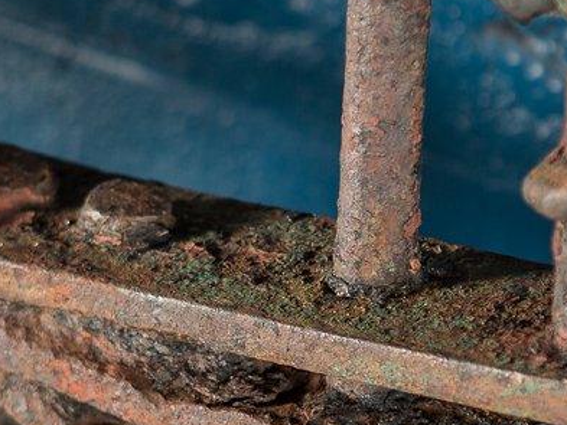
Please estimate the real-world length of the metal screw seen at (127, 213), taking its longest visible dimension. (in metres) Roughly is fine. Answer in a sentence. The actual length of the metal screw seen at (127, 213) is close to 0.02 metres.
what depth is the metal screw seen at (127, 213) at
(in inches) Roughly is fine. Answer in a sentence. In this image, the depth of the metal screw seen at (127, 213) is roughly 24 inches.
